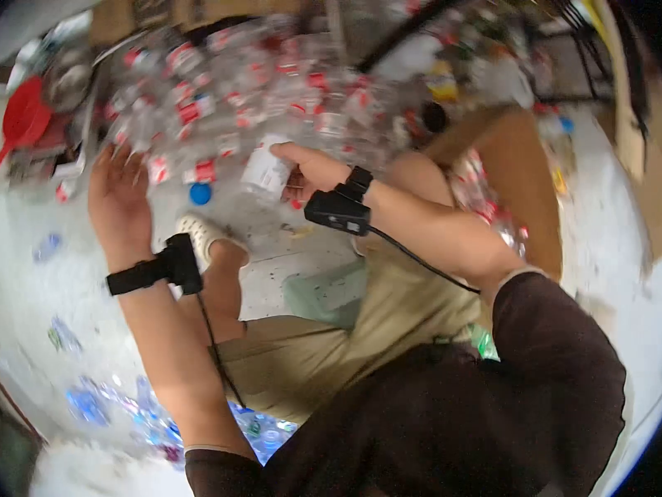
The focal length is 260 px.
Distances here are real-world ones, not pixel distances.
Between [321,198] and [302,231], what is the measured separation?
480 mm

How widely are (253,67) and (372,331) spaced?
0.67 m

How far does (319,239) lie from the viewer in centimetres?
78.0

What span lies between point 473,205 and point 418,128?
288 mm

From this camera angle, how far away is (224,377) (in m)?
0.28

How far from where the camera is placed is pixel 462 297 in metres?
0.38

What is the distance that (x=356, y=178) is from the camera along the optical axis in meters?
0.29

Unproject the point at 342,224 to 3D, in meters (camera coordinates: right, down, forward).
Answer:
(0.013, -0.025, 0.266)

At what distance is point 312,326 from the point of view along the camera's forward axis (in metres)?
0.47

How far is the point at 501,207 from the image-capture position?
717mm

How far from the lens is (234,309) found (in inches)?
18.06

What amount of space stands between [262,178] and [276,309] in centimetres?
56.7

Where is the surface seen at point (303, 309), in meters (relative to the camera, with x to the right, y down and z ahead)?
(-0.090, 0.201, 0.817)

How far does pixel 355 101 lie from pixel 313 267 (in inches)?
19.80

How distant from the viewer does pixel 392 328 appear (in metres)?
0.38

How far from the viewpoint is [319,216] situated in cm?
27.3

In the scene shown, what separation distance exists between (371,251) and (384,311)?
0.329 feet

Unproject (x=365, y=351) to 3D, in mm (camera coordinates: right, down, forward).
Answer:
(56, 163, 378)
